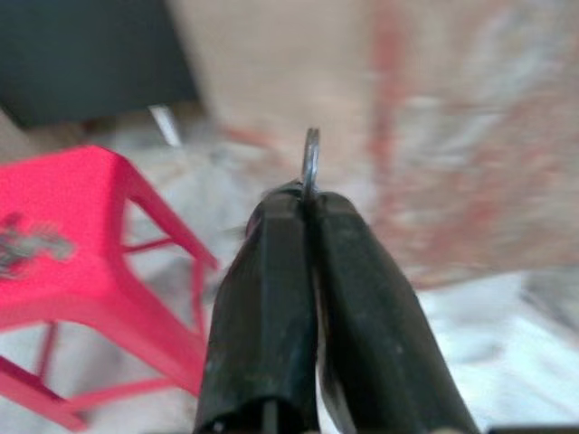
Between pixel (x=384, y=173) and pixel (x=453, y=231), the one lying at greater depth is pixel (x=453, y=231).
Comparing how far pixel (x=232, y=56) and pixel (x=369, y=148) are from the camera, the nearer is pixel (x=232, y=56).
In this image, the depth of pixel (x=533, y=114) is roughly 337 mm.
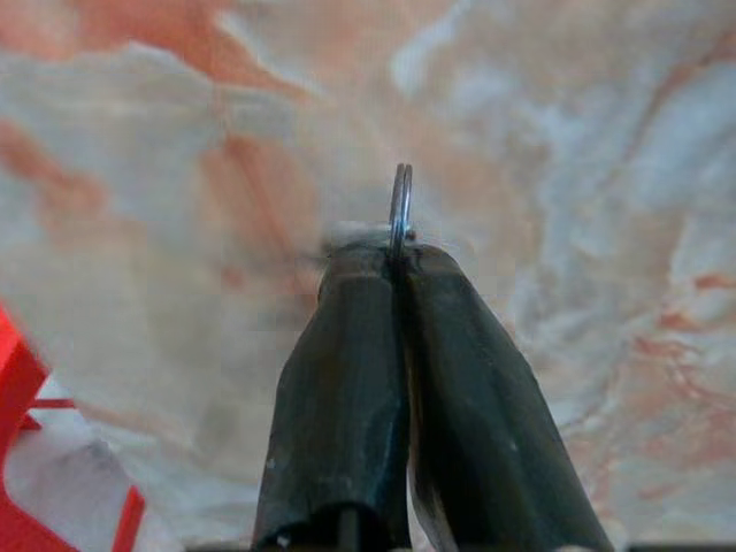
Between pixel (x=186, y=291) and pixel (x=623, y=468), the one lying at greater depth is pixel (x=623, y=468).
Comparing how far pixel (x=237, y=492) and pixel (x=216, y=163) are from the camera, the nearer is pixel (x=216, y=163).
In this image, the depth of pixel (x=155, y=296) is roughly 195 mm.
